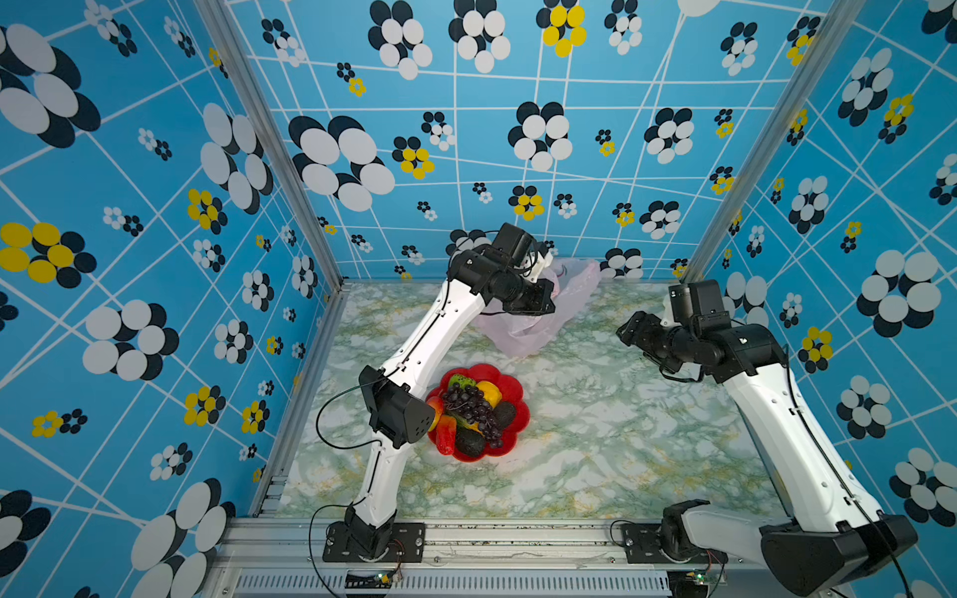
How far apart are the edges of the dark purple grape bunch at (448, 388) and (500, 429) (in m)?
0.155
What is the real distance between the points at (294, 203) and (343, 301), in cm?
33.3
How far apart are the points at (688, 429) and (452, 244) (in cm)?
83.6
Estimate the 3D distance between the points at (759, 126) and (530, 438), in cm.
92.9
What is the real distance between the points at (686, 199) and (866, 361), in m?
0.564
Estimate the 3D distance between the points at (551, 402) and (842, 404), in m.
0.587
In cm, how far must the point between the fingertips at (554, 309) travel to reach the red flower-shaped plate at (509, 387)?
26.4
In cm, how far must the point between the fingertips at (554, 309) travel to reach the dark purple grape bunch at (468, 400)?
29.0
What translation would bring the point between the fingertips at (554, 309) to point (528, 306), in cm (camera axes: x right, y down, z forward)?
-6.3, -0.4, -8.0
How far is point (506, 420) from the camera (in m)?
0.877
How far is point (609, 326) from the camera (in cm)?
110.9
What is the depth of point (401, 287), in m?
1.210
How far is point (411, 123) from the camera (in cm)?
88.1
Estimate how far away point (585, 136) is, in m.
0.912
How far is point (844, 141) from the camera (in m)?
0.721
